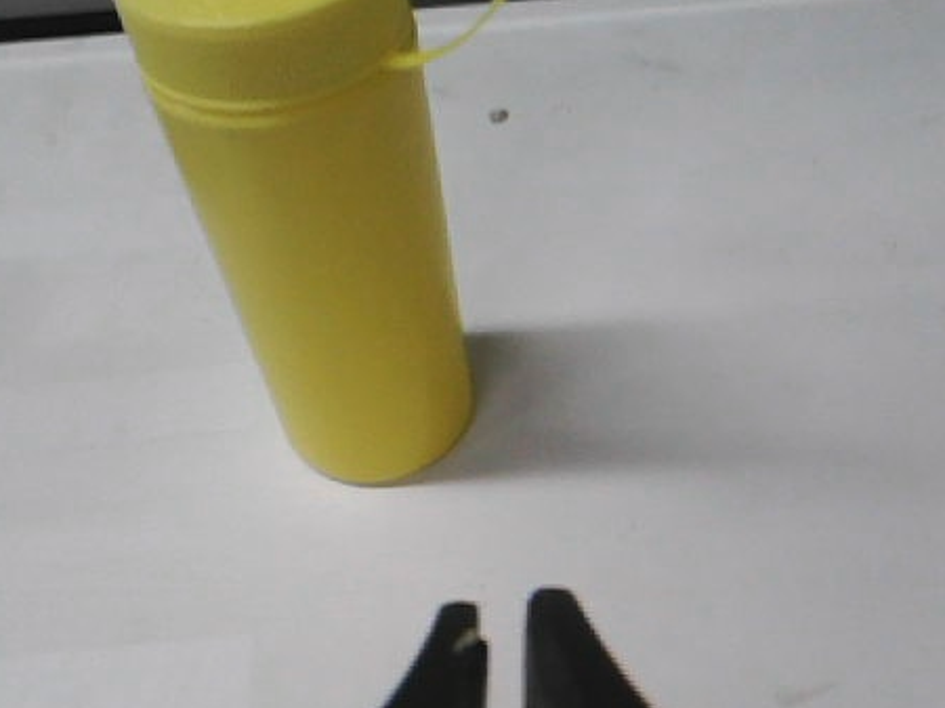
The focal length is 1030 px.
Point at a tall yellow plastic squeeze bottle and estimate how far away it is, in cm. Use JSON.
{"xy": [265, 17], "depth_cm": 20.3}
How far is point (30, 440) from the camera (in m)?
0.349
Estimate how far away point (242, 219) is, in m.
0.241
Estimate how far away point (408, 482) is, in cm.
32.7
